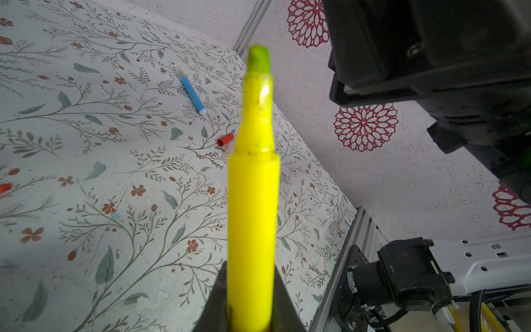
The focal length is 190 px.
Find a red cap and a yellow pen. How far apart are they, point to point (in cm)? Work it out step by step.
Red cap: pixel (222, 142), depth ≈ 37.5 cm
Yellow pen: pixel (253, 160), depth ≈ 5.3 cm
Difference in the image plane ≈ 7.0 cm
Depth difference = 37.5 - 5.3 = 32.2 cm
Distance = √(difference in the image plane² + depth difference²) = √(7.0² + 32.2²) = 33.0 cm
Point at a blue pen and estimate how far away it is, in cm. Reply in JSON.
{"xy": [190, 90], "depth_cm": 40.7}
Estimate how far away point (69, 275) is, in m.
0.166
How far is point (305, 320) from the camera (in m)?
0.276
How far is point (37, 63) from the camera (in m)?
0.254
